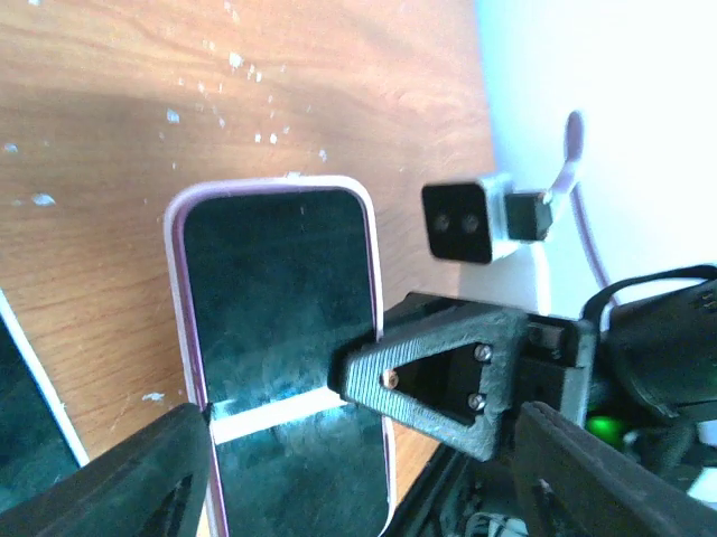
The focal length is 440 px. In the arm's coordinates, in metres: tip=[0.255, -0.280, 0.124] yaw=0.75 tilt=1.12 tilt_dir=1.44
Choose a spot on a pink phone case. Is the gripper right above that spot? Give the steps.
Pink phone case: at (175, 291)
Going straight down, the gripper lands at: (88, 397)
Offset right in the image ≈ -0.005 m, ignoring height (the point only appears right of the landing spot because of the viewpoint)
Offset up in the image ≈ 0.034 m
Image right, in the arm's axes = (cos(yaw), sin(yaw)) = (cos(0.75), sin(0.75)) = (0.732, 0.682)
Image up, in the arm's axes = (-sin(yaw), cos(yaw)) = (-0.682, 0.732)
Move = offset right · image right + offset up · image up = -0.005 · (0.732, 0.682) + 0.034 · (-0.682, 0.732) = (-0.027, 0.021) m
Goal = tip + move = (0.255, -0.280) + (-0.027, 0.021) = (0.228, -0.259) m
Distance to move = √((-0.027)² + 0.021²) = 0.034 m
Lined up (within 0.02 m)? 0.034 ≥ 0.02, so no
